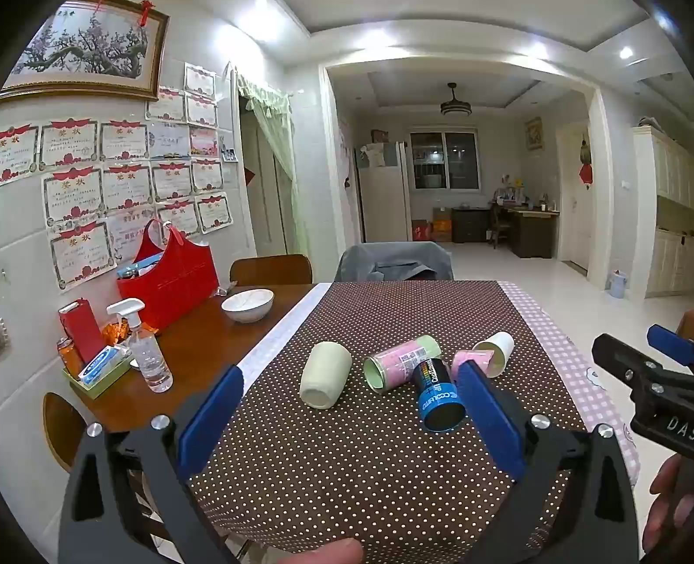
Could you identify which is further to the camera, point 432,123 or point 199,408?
point 432,123

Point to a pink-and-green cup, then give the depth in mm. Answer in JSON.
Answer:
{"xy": [401, 362], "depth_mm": 422}

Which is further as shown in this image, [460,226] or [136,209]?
[460,226]

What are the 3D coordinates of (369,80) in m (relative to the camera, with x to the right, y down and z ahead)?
(0.307, -2.747, 2.913)

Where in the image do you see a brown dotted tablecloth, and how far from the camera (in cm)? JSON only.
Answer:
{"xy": [347, 469], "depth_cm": 29.0}

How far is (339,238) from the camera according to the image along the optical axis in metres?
2.620

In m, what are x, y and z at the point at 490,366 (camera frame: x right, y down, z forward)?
(0.259, 0.150, 0.419)

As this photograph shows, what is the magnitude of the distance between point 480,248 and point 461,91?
8.761 ft

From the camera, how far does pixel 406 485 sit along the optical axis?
0.849 ft

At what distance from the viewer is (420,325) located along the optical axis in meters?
0.645

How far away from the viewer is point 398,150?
3.563m

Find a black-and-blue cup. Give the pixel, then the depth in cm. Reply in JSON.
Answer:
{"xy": [438, 402], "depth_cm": 32.3}

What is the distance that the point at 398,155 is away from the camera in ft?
11.773

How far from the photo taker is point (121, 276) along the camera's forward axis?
72.7 cm

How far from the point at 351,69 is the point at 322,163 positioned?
3.640 ft

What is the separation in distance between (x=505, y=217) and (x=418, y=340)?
4.511 meters

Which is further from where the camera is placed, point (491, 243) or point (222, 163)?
point (491, 243)

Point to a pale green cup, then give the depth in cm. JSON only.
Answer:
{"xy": [326, 374], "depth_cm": 40.8}

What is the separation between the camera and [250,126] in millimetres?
2077

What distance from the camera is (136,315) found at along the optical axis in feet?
1.398

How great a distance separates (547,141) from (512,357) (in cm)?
439.7
